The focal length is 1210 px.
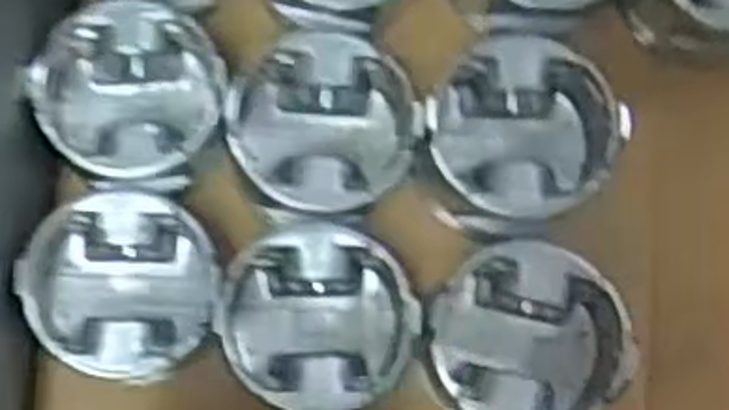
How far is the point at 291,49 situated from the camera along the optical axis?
0.671m

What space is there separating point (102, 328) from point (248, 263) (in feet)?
0.284

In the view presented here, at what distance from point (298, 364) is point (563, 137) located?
0.205 meters

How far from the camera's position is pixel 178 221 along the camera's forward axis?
0.647m

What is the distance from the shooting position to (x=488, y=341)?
710 millimetres

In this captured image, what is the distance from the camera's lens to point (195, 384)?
27.94 inches

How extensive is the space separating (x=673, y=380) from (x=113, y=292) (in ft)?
1.087

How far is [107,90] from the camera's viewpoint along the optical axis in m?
0.691

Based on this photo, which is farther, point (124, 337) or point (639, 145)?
point (639, 145)

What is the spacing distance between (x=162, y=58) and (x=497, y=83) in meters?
0.192

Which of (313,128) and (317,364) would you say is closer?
(317,364)

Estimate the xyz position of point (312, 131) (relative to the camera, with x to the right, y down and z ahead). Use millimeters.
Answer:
(-31, -43, 707)

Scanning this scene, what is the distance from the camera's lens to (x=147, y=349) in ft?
2.056

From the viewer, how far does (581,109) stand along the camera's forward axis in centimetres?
71.4

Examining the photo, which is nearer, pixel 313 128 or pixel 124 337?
pixel 124 337

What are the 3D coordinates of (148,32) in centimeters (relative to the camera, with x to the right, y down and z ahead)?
(-12.1, -9.7, 66.8)

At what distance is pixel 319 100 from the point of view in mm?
693

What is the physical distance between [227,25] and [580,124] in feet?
0.711

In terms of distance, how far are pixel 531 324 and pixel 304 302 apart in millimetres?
134

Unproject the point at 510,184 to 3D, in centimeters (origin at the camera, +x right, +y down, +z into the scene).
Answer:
(7.9, -1.1, 67.5)

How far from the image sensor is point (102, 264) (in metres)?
0.676
